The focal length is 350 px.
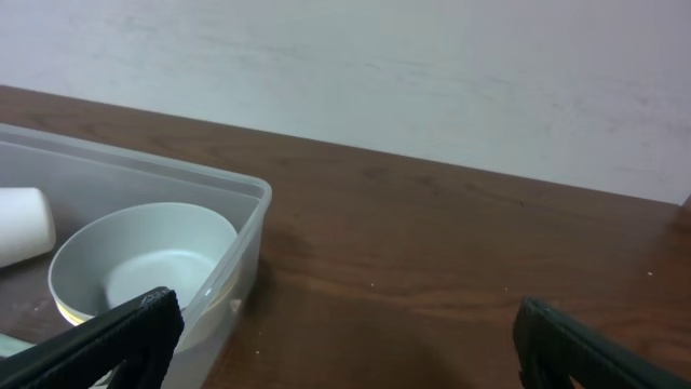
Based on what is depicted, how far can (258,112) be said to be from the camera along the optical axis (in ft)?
1.919

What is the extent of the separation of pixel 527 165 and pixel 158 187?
548 mm

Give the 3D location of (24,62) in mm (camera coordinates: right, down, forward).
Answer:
(-548, -226, 599)

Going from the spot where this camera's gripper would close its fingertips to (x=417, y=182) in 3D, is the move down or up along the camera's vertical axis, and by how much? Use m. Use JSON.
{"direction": "up", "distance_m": 0.052}

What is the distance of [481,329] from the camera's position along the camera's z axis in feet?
1.033

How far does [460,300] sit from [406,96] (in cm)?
32.8

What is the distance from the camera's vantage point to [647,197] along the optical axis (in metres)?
0.591

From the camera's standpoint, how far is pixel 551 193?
56.5 centimetres

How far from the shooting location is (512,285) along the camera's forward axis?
368mm

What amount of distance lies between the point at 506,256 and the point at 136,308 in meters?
0.412

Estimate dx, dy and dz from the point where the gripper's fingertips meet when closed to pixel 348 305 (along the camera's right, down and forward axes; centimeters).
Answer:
(0.5, 6.6, 22.2)

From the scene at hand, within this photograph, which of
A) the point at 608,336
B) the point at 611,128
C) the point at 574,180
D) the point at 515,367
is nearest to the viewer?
the point at 515,367

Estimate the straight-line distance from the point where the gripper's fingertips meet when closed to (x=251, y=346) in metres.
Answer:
0.206

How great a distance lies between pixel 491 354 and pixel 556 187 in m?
0.405

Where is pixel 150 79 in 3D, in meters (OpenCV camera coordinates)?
(-0.320, -0.190, 0.581)

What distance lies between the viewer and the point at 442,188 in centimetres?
52.9

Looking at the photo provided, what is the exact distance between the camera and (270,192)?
10.78 inches

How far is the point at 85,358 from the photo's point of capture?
63 mm

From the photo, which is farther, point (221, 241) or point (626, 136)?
point (626, 136)

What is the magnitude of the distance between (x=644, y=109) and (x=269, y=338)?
2.019ft

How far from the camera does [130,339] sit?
0.075 m

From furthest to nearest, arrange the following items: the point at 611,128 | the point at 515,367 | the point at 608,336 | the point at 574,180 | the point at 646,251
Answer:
the point at 574,180 > the point at 611,128 > the point at 646,251 > the point at 608,336 > the point at 515,367

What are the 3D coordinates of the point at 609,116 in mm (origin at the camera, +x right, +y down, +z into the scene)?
(408, -118, 530)

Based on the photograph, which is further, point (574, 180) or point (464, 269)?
point (574, 180)

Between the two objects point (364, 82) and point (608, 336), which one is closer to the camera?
point (608, 336)

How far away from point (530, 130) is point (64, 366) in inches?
24.25

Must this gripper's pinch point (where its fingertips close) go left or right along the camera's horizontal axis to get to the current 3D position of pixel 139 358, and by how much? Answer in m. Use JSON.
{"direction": "left", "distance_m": 0.048}
